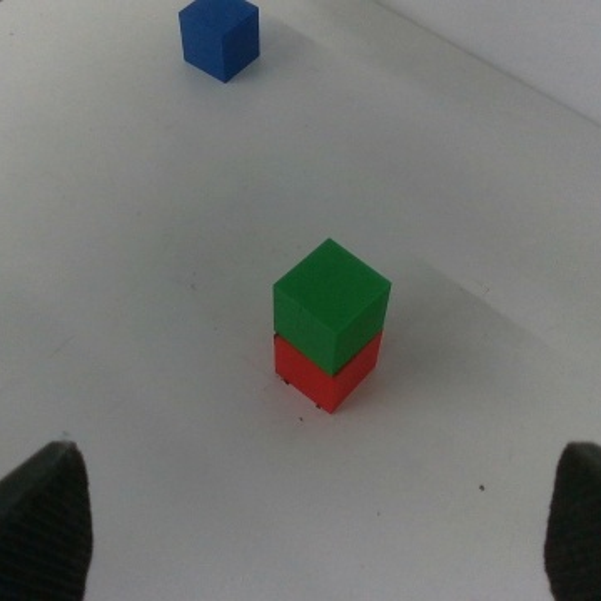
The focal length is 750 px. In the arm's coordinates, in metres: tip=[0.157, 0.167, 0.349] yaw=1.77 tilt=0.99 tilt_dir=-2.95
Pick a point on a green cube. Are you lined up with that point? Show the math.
Green cube: pixel (329, 297)
Spot straight below the gripper: below the image
Error right in the image ~ 0.023 m
Error up in the image ~ 0.208 m
Image right, in the arm's axes = (cos(yaw), sin(yaw)) = (cos(1.77), sin(1.77)) = (-0.198, 0.980)
Image up, in the arm's axes = (-sin(yaw), cos(yaw)) = (-0.980, -0.198)
Move = error right * image right + error up * image up = 0.023 * (-0.198, 0.980) + 0.208 * (-0.980, -0.198) = (-0.208, -0.019) m
Goal = tip + move = (0.157, 0.167) + (-0.208, -0.019) = (-0.051, 0.148) m
Distance to move = sqrt((-0.208)**2 + (-0.019)**2) = 0.209 m
Lined up (within 0.02 m)? 0.209 >= 0.02, so no
